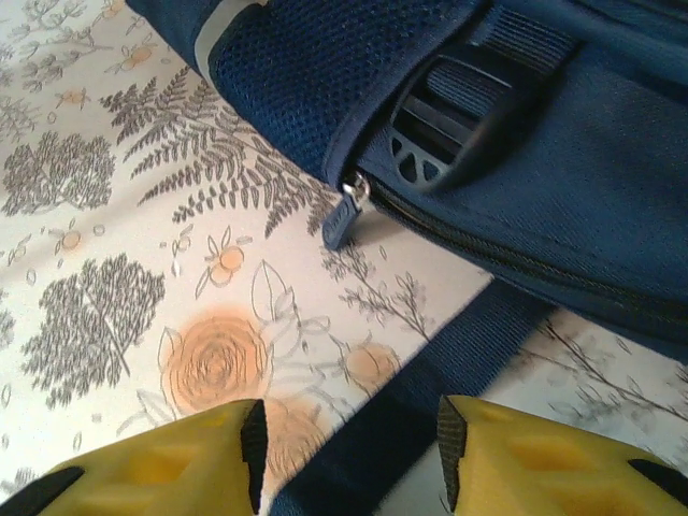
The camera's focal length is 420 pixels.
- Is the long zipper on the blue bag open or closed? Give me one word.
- Closed
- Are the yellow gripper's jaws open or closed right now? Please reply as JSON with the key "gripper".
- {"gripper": "open"}
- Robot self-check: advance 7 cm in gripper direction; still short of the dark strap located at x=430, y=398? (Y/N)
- N
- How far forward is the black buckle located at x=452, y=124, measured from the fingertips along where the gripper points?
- 4.6 cm
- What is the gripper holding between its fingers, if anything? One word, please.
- Nothing
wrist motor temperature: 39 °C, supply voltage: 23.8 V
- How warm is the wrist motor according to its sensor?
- It reads 39 °C.
